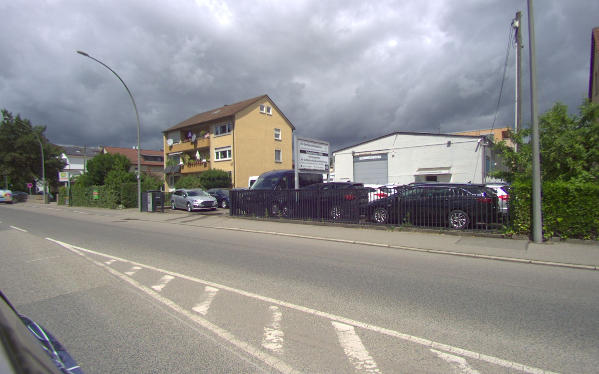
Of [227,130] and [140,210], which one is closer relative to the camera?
[140,210]

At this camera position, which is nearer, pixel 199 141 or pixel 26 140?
pixel 199 141

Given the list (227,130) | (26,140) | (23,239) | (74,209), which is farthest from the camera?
(26,140)

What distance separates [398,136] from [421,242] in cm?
2473

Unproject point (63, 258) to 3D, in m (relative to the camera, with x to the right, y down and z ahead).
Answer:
(-5.16, 1.57, 6.95)

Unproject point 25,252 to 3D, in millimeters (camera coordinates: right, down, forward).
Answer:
(-6676, 1602, 7719)

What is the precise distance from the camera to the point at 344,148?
3492cm

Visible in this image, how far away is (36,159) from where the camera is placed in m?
45.9

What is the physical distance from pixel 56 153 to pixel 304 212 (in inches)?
2294

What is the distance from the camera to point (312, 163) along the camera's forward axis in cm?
1463

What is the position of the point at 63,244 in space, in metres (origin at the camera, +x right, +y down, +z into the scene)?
(-6.62, 1.63, 8.90)

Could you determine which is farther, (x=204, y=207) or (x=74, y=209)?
(x=74, y=209)

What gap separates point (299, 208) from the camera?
13.0 metres

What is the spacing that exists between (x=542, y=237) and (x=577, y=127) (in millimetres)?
3260

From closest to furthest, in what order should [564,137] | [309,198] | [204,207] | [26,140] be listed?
1. [564,137]
2. [309,198]
3. [204,207]
4. [26,140]

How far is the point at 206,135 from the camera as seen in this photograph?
38851 millimetres

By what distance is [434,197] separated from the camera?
9726 millimetres

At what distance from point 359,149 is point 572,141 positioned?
26.7 m

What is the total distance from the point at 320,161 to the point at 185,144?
28379 mm

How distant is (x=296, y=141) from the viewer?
540 inches

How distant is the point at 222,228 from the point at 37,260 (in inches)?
253

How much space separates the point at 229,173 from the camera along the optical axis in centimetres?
3434

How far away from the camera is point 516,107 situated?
942cm
